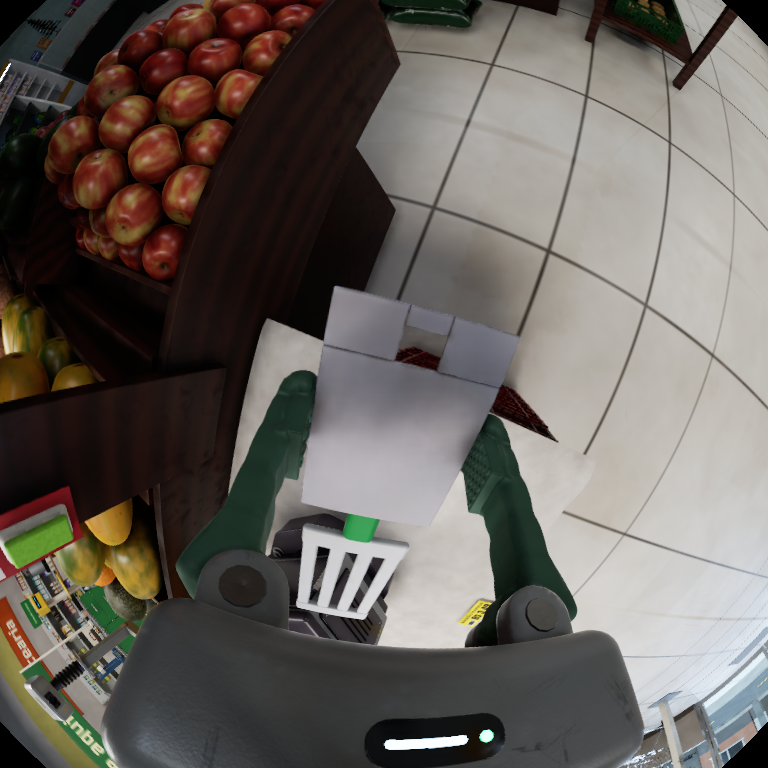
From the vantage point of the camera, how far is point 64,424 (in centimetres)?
17.2

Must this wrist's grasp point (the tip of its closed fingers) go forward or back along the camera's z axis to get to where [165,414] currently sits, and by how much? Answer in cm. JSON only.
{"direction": "forward", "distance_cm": 17.6}

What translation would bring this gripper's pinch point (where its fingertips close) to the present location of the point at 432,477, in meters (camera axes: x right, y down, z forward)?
(0.018, 0.026, 0.002)

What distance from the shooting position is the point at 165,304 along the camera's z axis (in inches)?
14.43

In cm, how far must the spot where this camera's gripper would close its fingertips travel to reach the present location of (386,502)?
4.3

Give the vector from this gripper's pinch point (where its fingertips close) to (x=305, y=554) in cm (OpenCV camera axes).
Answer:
(-5.6, 9.6, 4.4)

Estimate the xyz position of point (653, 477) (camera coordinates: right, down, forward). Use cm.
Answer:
(115.7, 40.1, 92.1)

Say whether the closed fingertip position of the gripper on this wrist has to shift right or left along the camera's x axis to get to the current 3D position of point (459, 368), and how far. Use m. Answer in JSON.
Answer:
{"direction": "right", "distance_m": 0.024}

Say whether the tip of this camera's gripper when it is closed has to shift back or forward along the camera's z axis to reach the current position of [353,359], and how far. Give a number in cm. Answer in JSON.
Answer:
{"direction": "back", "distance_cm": 2.3}

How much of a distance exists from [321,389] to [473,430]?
64mm

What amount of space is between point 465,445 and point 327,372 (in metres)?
0.065

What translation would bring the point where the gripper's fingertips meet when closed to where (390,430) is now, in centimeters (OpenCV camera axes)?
(-0.2, 0.2, -0.9)

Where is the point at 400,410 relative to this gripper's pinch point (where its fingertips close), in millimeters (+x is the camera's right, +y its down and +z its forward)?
(2, -7, -14)

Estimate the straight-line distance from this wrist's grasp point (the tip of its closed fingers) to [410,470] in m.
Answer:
0.023

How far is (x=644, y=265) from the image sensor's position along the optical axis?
2.705 feet

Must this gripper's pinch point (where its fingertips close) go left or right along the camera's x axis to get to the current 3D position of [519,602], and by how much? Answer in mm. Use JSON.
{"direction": "right", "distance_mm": 26}

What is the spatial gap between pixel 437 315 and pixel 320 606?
0.262 meters

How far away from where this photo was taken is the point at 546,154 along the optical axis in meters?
0.851

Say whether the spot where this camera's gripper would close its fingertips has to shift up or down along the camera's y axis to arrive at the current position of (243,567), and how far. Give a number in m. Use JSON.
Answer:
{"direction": "down", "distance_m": 0.018}

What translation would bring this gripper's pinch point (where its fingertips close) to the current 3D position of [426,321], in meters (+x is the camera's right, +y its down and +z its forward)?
(0.010, -0.039, -0.030)
